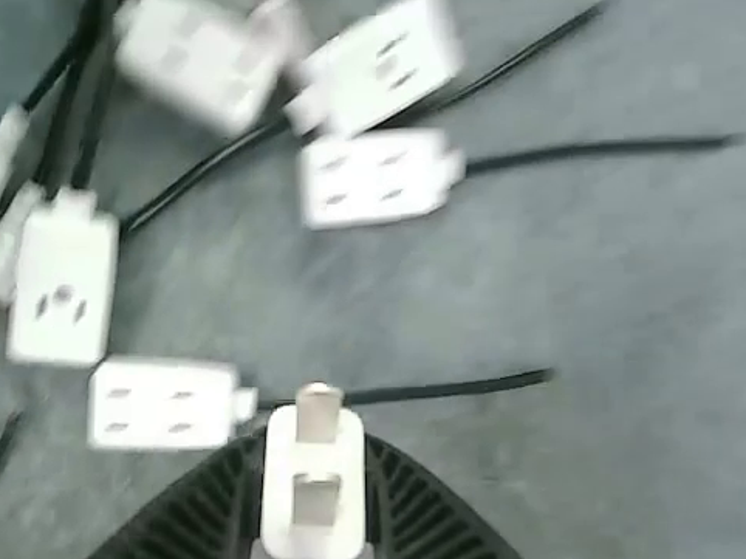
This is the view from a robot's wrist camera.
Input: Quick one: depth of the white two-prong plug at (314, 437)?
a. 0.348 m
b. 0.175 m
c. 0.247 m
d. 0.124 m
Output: d
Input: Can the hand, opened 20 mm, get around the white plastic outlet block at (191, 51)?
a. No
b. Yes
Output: a
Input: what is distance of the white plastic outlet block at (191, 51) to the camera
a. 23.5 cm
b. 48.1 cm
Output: a
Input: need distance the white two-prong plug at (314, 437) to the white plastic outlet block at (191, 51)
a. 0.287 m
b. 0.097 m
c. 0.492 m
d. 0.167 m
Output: d
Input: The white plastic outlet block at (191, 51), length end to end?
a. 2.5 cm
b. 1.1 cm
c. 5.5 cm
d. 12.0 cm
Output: c
